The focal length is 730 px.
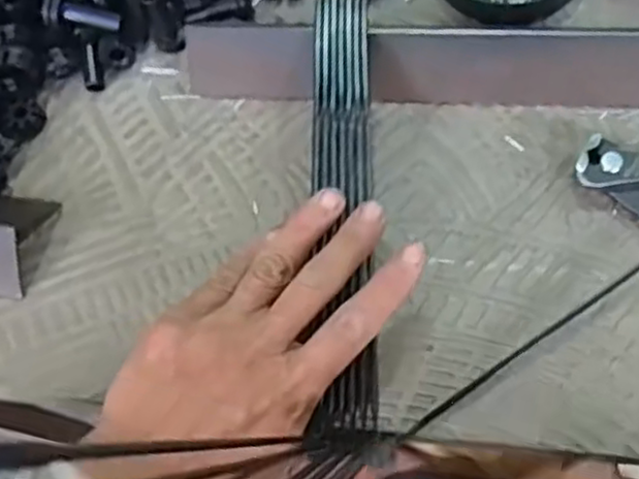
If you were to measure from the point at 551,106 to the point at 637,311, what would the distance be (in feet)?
0.374

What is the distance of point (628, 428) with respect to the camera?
11.25 inches

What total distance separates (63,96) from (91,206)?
0.236 feet

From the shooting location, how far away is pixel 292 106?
15.16 inches

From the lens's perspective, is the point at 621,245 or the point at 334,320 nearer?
the point at 334,320

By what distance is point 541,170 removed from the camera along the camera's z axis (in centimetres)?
34.4

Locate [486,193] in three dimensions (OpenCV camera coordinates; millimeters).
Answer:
(81, -22, 344)

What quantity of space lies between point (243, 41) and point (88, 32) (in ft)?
0.287

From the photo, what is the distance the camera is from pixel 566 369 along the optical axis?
11.88 inches

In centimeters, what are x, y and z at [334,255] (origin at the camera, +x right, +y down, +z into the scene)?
(0.8, 0.7, 31.1)

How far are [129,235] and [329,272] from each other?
4.50 inches

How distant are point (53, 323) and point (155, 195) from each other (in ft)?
0.249

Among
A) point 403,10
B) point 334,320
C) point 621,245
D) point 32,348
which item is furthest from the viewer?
point 403,10

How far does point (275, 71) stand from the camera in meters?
0.385

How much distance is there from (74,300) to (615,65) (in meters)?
0.283

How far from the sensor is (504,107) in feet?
1.189

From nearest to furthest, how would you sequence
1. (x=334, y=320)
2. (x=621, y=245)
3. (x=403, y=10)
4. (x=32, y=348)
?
1. (x=334, y=320)
2. (x=621, y=245)
3. (x=32, y=348)
4. (x=403, y=10)

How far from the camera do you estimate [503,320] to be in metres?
0.316

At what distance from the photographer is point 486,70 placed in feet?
1.191

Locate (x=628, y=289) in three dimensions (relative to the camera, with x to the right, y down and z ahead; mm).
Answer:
(138, 22, 310)

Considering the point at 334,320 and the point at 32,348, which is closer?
the point at 334,320

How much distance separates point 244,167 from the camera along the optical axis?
1.222 ft

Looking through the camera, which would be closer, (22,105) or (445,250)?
(445,250)
